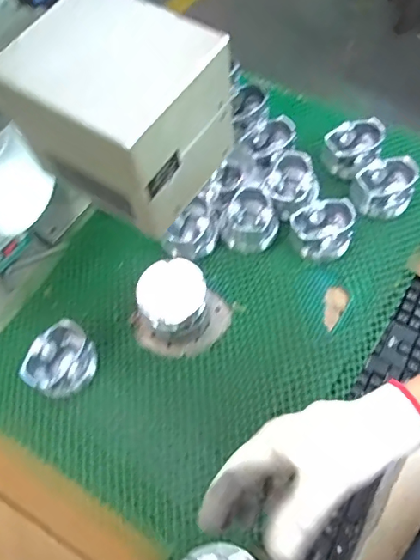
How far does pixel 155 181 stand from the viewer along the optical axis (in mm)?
306

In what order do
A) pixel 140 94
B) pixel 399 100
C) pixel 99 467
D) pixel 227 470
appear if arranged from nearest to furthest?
pixel 140 94 → pixel 227 470 → pixel 99 467 → pixel 399 100

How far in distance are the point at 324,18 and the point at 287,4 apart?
0.167m

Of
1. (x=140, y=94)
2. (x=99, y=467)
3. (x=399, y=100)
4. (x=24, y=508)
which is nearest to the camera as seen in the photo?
(x=140, y=94)

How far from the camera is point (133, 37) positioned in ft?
1.006

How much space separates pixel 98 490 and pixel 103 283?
27.0 cm

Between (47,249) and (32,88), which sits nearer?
(32,88)

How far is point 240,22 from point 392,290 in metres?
1.623

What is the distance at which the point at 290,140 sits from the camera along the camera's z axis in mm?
730

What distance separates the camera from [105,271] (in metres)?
0.692

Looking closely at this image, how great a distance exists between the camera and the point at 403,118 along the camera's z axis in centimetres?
204.6

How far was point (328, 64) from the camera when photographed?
6.593 ft

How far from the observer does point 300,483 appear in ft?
1.014

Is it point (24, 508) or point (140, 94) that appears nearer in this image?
point (140, 94)

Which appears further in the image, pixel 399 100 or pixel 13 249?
pixel 399 100

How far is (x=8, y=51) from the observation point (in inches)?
11.98

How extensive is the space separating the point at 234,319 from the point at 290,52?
66.71 inches

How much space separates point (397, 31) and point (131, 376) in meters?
1.991

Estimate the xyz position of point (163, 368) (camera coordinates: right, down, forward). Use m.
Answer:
(-0.058, 0.111, 0.615)

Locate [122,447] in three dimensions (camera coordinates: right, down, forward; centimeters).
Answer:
(-10.4, 19.9, 57.7)

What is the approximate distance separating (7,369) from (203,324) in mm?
260

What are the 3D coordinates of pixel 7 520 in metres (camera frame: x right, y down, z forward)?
(-0.425, 0.504, 1.019)

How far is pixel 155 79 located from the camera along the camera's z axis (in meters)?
0.293
